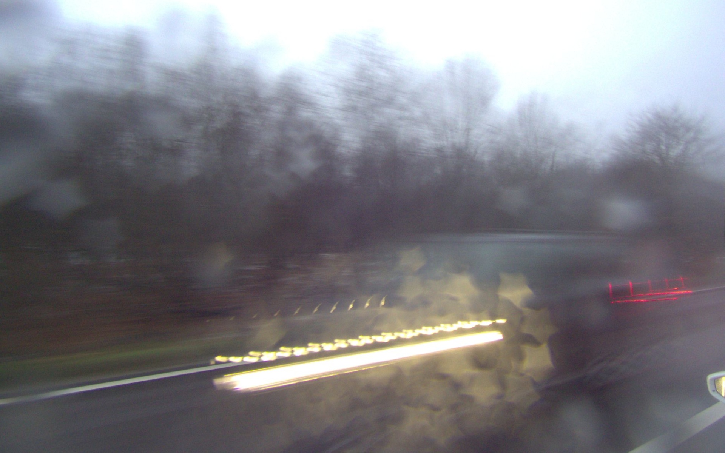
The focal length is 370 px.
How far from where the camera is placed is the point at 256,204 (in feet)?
36.4

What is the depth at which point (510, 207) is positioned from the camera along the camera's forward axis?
2009cm

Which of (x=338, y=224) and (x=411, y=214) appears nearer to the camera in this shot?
(x=338, y=224)

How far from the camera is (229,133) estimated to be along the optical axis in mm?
9626

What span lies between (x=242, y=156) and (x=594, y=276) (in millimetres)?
9258

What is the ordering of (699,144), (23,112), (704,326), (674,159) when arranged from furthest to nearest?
1. (674,159)
2. (699,144)
3. (23,112)
4. (704,326)

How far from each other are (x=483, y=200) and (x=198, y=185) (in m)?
15.3

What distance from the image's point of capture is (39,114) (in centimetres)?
1335

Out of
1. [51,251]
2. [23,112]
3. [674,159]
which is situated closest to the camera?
[51,251]

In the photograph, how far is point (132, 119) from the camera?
26.5 feet

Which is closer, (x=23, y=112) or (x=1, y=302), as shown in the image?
(x=1, y=302)

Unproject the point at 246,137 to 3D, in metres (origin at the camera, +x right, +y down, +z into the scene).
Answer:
(-3.15, -2.32, 9.83)

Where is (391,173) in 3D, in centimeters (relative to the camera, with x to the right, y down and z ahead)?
(128, -261, 1813)

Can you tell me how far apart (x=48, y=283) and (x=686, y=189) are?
33.7 meters

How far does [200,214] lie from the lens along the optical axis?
1065 cm

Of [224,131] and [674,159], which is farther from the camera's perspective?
[674,159]

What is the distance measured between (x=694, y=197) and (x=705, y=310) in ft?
87.2

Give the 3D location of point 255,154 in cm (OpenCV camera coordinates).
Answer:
(-368, -243, 1249)

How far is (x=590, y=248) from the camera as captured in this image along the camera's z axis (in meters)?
4.31

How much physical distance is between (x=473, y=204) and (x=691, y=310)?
15795 mm

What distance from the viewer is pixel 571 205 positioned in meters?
16.9

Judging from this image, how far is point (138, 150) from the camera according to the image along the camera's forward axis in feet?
24.8

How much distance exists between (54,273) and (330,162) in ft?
29.8
